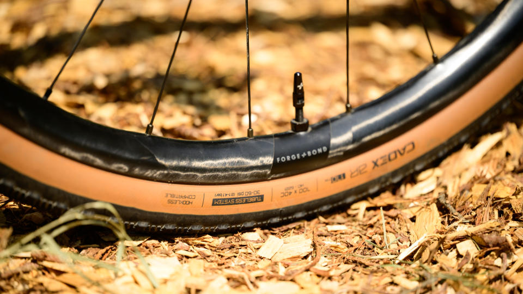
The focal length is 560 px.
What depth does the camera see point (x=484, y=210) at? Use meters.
0.409 meters
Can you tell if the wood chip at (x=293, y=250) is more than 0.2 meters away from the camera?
yes
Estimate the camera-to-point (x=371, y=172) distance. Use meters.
0.423 meters
